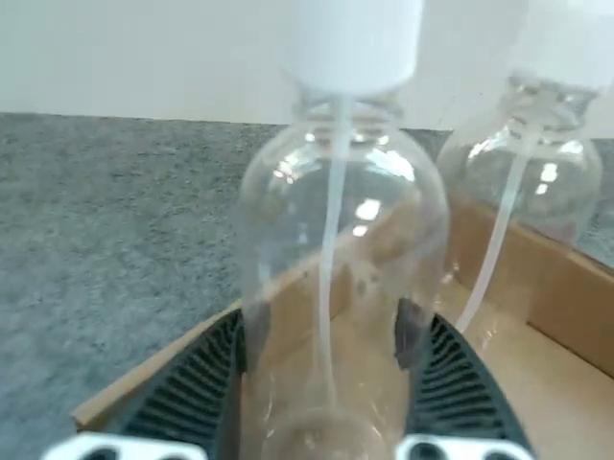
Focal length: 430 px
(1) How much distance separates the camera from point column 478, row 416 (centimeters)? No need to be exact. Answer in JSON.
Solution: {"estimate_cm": 8}
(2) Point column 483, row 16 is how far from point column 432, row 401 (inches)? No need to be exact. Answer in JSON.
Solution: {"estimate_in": 10}
